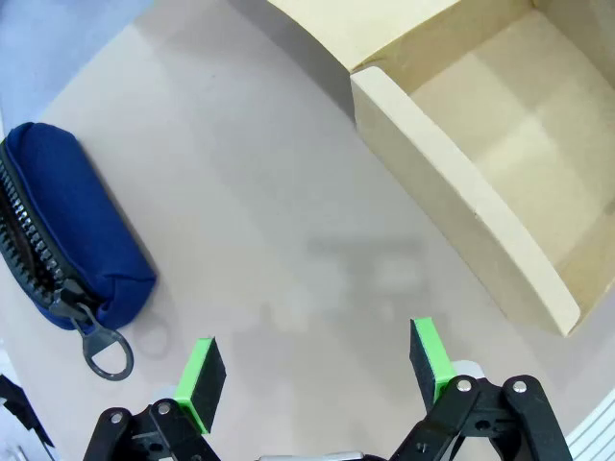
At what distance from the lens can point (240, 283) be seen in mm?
262

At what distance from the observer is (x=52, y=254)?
195 mm

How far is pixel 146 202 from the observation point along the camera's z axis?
28.2cm

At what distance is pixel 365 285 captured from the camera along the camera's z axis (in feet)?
0.81

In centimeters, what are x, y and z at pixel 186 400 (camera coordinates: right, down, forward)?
(-4.0, 5.5, 10.2)

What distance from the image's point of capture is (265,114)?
0.898 ft

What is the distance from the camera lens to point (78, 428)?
0.27 m

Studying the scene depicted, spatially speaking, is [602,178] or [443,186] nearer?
[443,186]

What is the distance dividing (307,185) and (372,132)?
0.223 ft

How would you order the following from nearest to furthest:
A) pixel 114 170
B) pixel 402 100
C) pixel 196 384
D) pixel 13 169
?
pixel 196 384, pixel 402 100, pixel 13 169, pixel 114 170

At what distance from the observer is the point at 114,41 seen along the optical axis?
1.044 ft

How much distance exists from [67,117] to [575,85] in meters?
0.53

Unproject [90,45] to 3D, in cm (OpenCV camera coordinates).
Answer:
(-26.9, -23.5, 32.5)

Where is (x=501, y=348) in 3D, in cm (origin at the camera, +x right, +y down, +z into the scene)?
(14.6, 8.5, 22.6)

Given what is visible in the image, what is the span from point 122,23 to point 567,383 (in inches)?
23.07

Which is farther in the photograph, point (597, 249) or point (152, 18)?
point (152, 18)

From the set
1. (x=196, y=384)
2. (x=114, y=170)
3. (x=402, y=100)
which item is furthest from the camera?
(x=114, y=170)

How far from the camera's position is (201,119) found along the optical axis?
11.15 inches

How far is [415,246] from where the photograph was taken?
9.63 inches

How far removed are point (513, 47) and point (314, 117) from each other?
0.20 meters

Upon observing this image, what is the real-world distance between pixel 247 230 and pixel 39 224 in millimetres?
162

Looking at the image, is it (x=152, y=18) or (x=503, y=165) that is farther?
(x=152, y=18)

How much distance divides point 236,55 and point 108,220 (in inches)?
7.30
